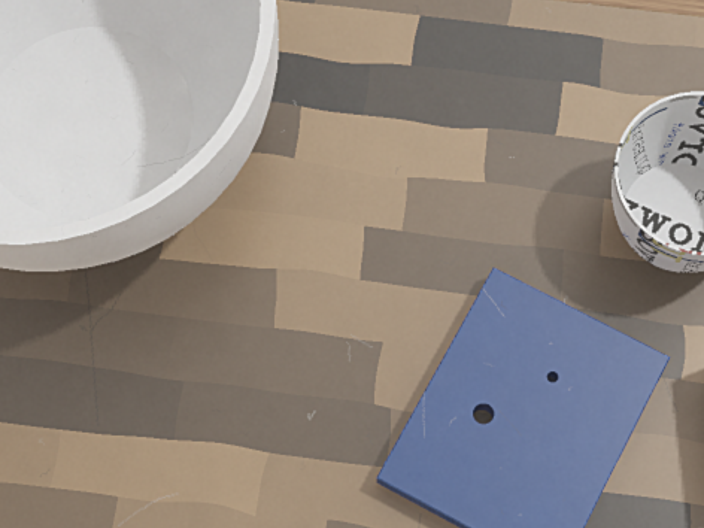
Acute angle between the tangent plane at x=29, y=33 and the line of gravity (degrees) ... 48
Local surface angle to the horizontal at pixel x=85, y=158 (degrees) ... 0
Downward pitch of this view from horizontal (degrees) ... 70
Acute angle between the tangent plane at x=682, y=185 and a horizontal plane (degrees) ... 0
